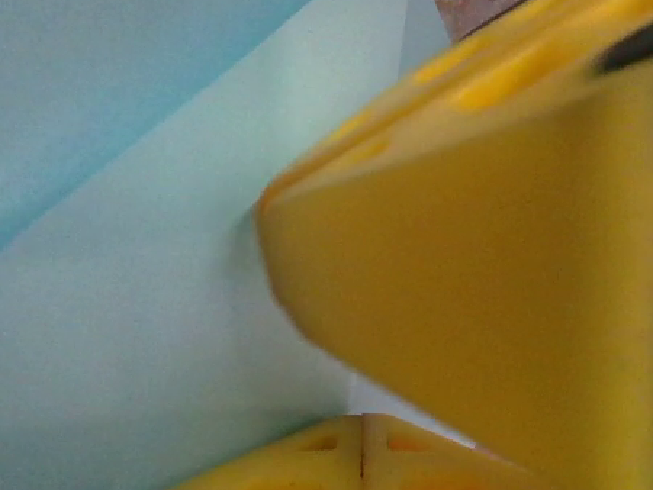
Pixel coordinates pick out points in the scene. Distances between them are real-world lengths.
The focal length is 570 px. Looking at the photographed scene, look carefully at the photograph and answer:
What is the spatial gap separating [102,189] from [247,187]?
0.018 meters

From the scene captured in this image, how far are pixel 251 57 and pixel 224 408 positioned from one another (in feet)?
0.153

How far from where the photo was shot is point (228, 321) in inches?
2.98

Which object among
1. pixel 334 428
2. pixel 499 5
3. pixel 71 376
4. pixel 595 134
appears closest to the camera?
pixel 595 134

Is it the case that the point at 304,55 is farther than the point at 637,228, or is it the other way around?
the point at 304,55

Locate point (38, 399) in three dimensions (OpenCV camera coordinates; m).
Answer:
(-0.030, 0.016, 0.060)

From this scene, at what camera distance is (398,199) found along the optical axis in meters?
0.043

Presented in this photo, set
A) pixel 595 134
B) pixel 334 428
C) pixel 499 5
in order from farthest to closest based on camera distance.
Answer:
1. pixel 499 5
2. pixel 334 428
3. pixel 595 134

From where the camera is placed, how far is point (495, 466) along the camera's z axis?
0.236 feet

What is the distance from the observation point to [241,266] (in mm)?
76

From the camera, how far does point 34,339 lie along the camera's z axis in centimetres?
6.0

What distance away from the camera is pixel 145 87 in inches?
2.65

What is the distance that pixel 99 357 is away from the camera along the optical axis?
65 millimetres

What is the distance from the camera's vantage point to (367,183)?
0.045 meters

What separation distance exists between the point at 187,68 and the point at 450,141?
0.043 m

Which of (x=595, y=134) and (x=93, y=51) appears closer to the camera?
(x=595, y=134)

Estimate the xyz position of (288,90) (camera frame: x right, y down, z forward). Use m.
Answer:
(-0.005, -0.021, 0.078)

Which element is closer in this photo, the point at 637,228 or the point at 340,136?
the point at 637,228

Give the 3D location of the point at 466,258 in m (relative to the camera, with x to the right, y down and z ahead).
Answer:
(0.010, 0.001, 0.040)

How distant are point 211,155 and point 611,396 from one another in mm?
52

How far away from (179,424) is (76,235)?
1.06 inches

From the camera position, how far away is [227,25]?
7.4cm
